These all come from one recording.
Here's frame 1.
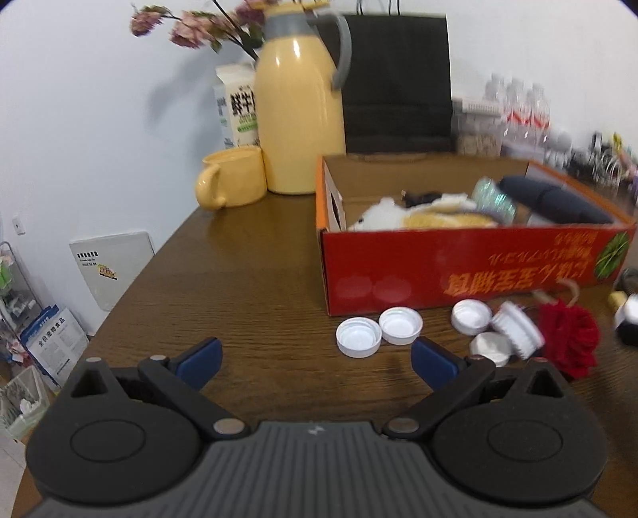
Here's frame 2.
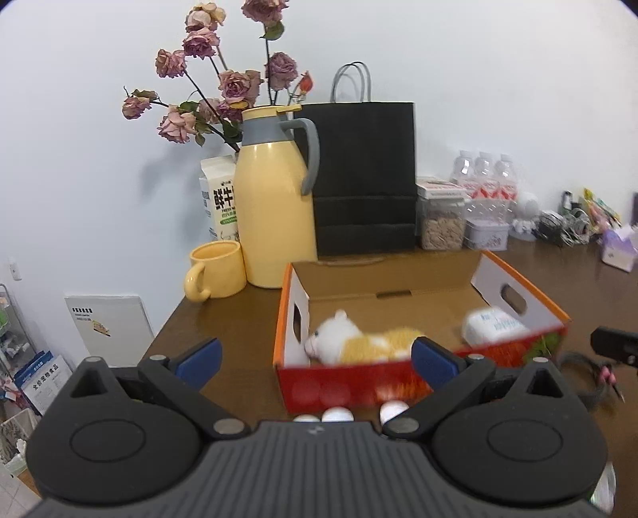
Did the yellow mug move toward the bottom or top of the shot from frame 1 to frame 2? Bottom
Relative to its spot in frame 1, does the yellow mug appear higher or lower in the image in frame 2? Lower
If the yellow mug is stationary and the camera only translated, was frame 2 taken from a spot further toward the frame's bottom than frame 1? No
